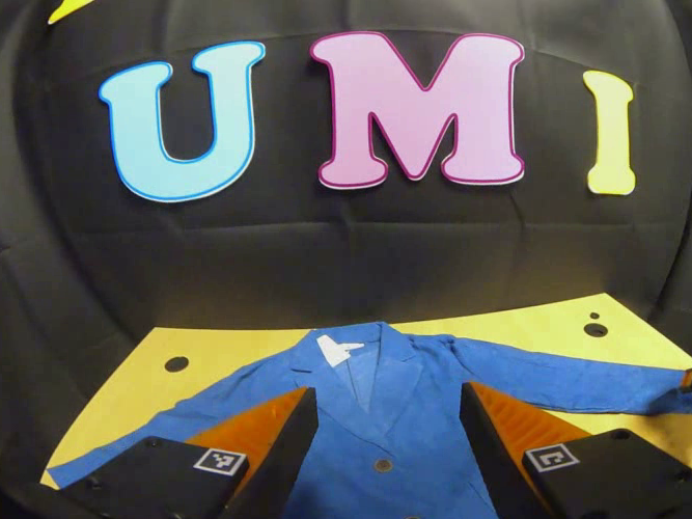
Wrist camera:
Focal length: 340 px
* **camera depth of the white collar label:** 53 cm
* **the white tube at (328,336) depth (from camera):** no white tube visible
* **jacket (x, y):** (384,448)
